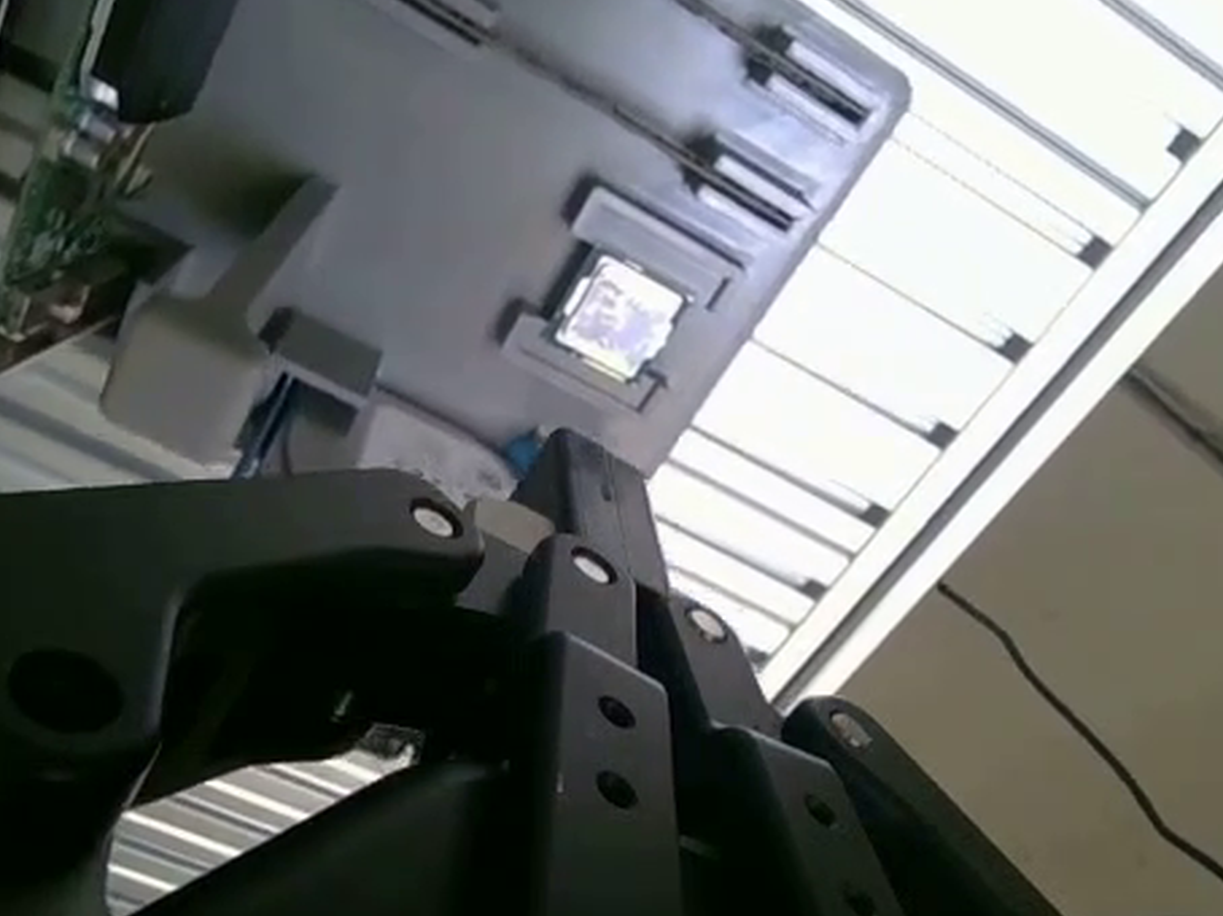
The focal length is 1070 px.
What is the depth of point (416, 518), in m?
0.11
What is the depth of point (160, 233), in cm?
34.4
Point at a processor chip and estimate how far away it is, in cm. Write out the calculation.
Position in the image: (618, 313)
Edges: (573, 292), (664, 344)
Size in the image = √((664 − 573)² + (344 − 292)²) = 105 px
True size ≈ 3.5 cm
Distance from the camera = focal length × true size ÷ size in the image = 1070 × 3.5 ÷ 105 = 35.7 cm
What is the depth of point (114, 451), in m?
0.40
